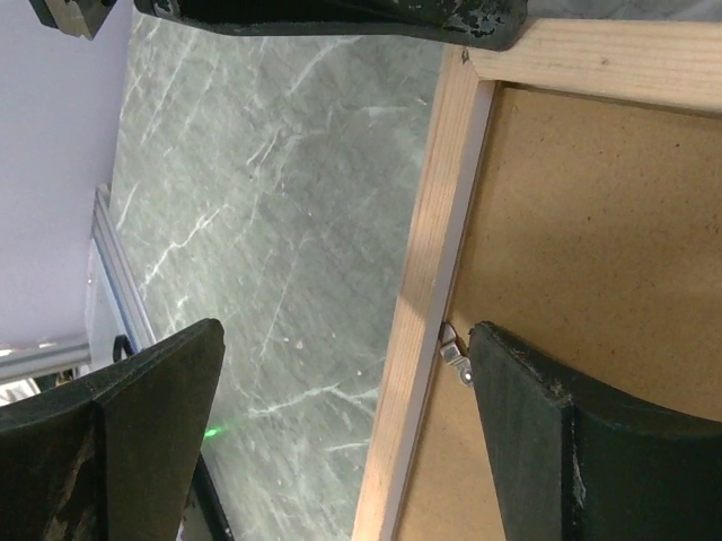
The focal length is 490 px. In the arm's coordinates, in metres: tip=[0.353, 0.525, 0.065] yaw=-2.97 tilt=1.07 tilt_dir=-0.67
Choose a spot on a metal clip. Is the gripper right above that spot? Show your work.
Metal clip: at (450, 352)
Spot straight below the gripper: (408, 316)
Offset right in the image ≈ 0.010 m
Offset up in the image ≈ -0.013 m
Image right, in the arm's axes = (cos(yaw), sin(yaw)) = (cos(-2.97), sin(-2.97)) = (-0.985, -0.171)
Image up, in the arm's axes = (-sin(yaw), cos(yaw)) = (0.171, -0.985)
Move = offset right × image right + offset up × image up = 0.010 × (-0.985, -0.171) + (-0.013) × (0.171, -0.985) = (-0.012, 0.011) m
New position = tip + move = (0.353, 0.525) + (-0.012, 0.011) = (0.341, 0.536) m
Distance to move = √((-0.012)² + 0.011²) = 0.016 m
Lined up (within 0.02 m)? 0.016 < 0.02, so yes
